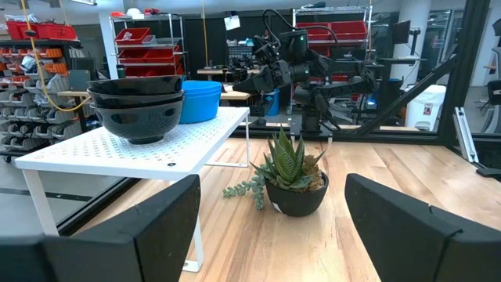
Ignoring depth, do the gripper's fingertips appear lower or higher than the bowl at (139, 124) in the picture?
lower
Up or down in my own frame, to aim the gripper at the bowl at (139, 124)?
down
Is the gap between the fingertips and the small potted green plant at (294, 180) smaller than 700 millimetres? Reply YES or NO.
YES
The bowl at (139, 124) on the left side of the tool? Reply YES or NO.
YES
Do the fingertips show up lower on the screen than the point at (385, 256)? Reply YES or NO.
NO
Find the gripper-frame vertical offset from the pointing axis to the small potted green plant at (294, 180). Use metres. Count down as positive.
0.125
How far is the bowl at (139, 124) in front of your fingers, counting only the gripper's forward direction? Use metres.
0.197
